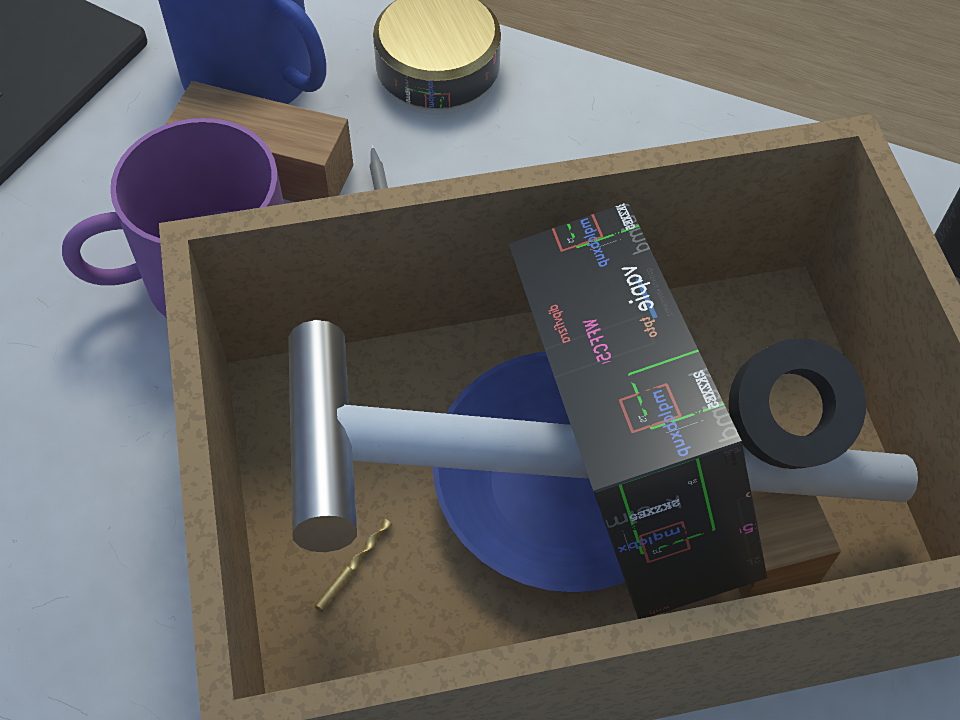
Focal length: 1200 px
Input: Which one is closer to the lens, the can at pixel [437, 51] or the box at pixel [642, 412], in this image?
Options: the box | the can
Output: the box
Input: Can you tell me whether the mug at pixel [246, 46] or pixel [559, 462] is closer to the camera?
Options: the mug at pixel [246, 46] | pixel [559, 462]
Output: pixel [559, 462]
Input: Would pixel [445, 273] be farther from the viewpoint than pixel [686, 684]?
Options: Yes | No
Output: Yes
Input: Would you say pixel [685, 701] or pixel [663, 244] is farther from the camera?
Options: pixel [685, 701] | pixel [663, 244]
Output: pixel [663, 244]
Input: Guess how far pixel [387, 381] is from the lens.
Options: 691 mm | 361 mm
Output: 691 mm
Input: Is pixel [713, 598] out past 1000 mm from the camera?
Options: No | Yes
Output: No
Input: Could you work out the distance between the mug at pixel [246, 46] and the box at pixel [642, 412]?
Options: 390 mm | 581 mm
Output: 390 mm
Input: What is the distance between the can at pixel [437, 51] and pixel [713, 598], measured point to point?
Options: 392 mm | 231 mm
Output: 392 mm
